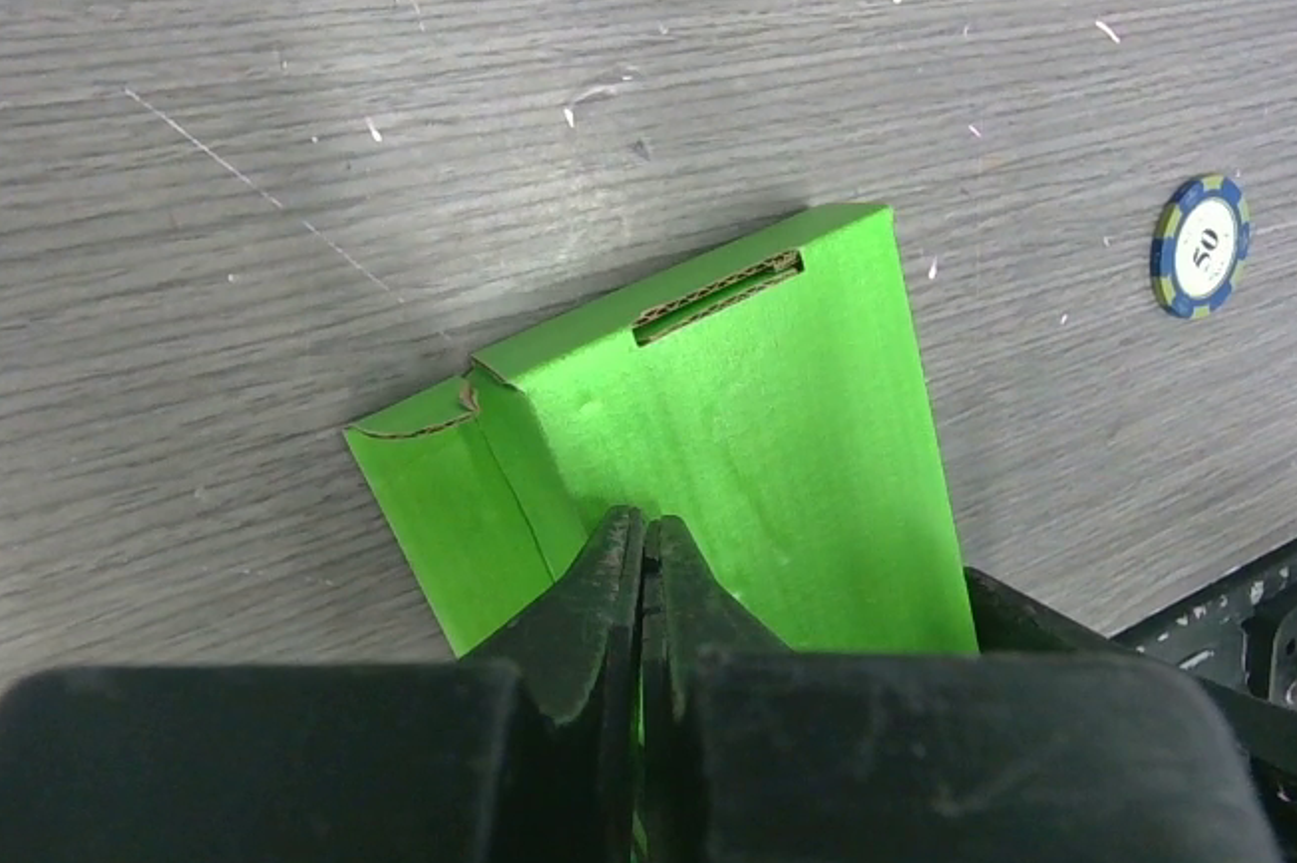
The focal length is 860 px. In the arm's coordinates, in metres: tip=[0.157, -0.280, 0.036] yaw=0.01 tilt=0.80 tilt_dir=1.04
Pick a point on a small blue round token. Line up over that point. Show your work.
Small blue round token: pixel (1204, 229)
Going straight down, the gripper lands at: (574, 496)
Error right in the image ≈ 0.188 m
Error up in the image ≈ 0.053 m
Image right, in the arm's axes = (cos(yaw), sin(yaw)) = (cos(0.01), sin(0.01)) = (1.000, 0.010)
Image up, in the arm's axes = (-sin(yaw), cos(yaw)) = (-0.010, 1.000)
Move = error right × image right + error up × image up = 0.188 × (1.000, 0.010) + 0.053 × (-0.010, 1.000) = (0.187, 0.055) m
New position = tip + move = (0.157, -0.280) + (0.187, 0.055) = (0.344, -0.225) m
Length of the move = √(0.187² + 0.055²) = 0.195 m
Lined up already (within 0.02 m)? 0.195 ≥ 0.02, so no
